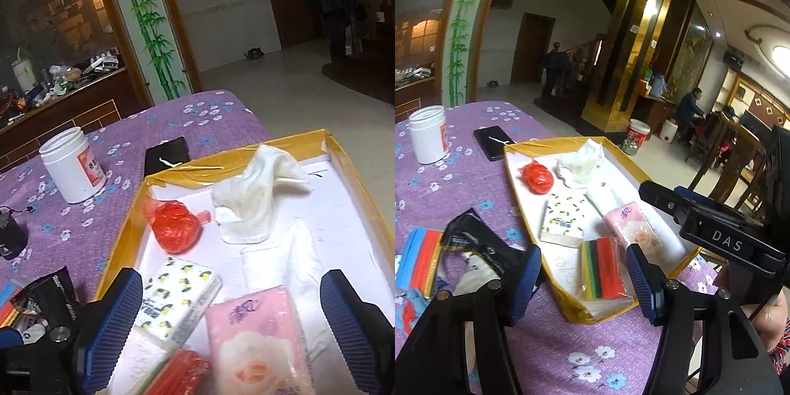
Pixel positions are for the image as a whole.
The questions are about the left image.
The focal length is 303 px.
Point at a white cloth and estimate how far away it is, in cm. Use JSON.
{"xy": [256, 198], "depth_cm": 27.5}
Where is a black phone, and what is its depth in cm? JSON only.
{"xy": [168, 152], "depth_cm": 50.8}
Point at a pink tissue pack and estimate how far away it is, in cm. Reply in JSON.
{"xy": [261, 356], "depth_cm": 15.4}
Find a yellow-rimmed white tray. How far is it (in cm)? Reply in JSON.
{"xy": [354, 226], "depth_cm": 25.8}
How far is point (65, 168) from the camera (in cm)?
43.1
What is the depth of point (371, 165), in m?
1.579
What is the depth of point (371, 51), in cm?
265.1
